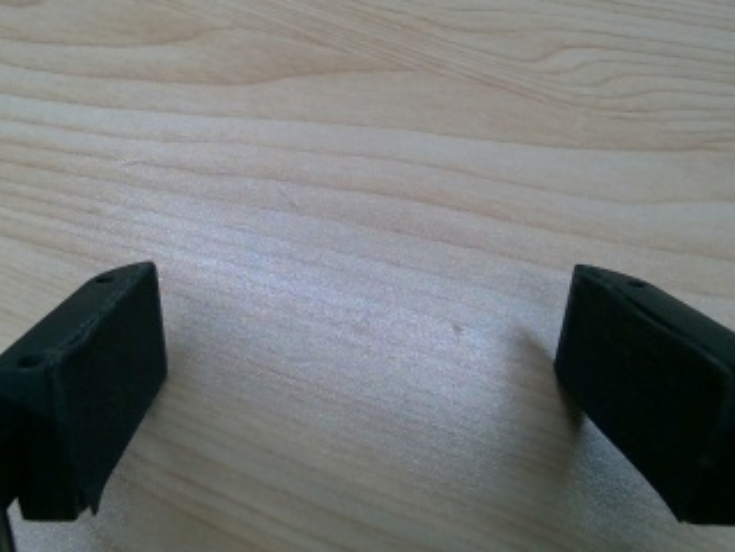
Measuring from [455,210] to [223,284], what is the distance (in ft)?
0.19

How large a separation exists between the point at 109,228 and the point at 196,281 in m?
0.03

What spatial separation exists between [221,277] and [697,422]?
8.6cm

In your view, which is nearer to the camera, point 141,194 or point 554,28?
point 141,194

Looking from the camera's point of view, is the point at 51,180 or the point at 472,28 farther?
the point at 472,28

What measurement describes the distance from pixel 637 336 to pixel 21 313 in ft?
0.38

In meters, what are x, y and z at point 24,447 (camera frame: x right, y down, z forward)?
(-0.043, 0.021, 0.058)

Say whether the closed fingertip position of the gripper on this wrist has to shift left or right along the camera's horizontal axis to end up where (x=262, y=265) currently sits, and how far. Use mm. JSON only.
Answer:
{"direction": "left", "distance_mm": 22}

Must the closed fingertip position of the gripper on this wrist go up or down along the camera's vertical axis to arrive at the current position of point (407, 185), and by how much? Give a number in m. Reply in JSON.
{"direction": "up", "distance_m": 0.029}

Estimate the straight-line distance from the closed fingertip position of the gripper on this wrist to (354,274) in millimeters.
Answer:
7

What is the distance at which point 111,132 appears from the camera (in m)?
0.12

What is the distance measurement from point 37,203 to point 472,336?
0.10m

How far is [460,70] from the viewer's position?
144 mm

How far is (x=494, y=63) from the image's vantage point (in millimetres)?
146

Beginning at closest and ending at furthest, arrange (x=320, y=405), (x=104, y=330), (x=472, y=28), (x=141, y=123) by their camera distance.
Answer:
1. (x=104, y=330)
2. (x=320, y=405)
3. (x=141, y=123)
4. (x=472, y=28)

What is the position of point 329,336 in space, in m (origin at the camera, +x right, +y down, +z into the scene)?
(-0.008, 0.013, 0.104)

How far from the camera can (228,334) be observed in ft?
0.33

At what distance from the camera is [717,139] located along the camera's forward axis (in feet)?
0.46

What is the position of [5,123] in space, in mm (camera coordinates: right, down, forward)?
(-95, -40, 122)

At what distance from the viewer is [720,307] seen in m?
0.12

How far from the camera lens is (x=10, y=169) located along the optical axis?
0.379 feet

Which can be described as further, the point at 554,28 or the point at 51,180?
the point at 554,28

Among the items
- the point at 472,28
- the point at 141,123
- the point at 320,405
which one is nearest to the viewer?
the point at 320,405

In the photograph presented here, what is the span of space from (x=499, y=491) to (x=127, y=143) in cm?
11.6

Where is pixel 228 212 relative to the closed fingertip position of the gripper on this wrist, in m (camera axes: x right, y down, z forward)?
(-0.031, -0.021, 0.003)

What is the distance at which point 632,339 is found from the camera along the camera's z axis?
0.08 metres

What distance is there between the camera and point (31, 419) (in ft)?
0.19
